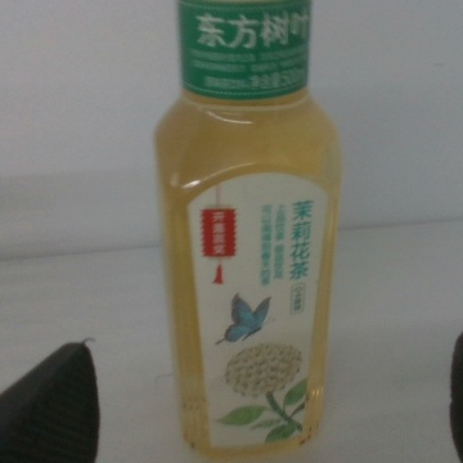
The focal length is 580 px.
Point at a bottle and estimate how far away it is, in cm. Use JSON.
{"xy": [246, 133], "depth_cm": 17.0}
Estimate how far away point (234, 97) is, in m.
0.168
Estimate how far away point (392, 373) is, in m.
0.285
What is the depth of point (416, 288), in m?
0.346
